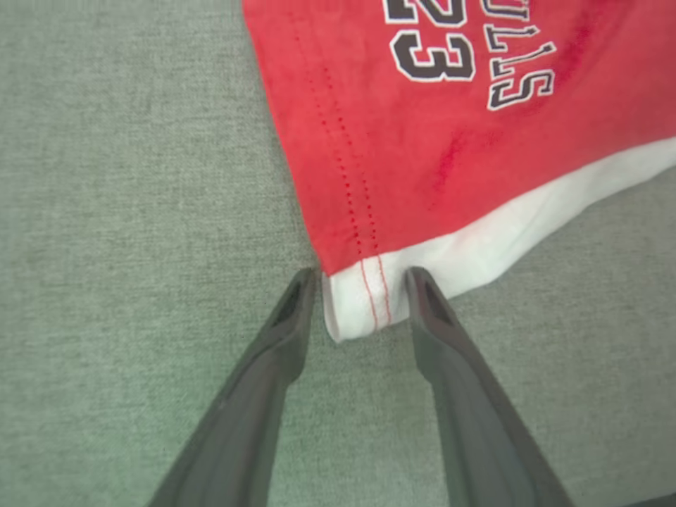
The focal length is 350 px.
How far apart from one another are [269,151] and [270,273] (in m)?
0.04

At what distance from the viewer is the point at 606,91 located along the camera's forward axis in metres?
0.12

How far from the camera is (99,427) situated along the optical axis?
0.317 feet

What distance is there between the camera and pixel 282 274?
0.345 ft

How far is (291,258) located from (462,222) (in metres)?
0.06

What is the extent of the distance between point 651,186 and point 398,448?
0.13 m

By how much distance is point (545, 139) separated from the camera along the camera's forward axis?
120 millimetres

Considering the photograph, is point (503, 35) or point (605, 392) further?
point (503, 35)

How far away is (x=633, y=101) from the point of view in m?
0.12

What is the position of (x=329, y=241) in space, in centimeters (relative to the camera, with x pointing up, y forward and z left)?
(0.4, 11.3, 0.2)

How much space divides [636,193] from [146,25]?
19.0cm

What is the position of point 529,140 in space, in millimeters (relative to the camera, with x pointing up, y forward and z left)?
(41, 120, -70)

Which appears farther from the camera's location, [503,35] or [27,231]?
[503,35]

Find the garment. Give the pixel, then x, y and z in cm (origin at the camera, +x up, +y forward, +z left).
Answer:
[441, 141], at (3.9, 11.9, -3.6)

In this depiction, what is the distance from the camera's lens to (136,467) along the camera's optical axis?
95 mm

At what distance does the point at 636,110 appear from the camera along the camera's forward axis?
0.402ft

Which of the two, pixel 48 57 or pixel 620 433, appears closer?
pixel 620 433

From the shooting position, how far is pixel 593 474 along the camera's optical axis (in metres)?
0.10
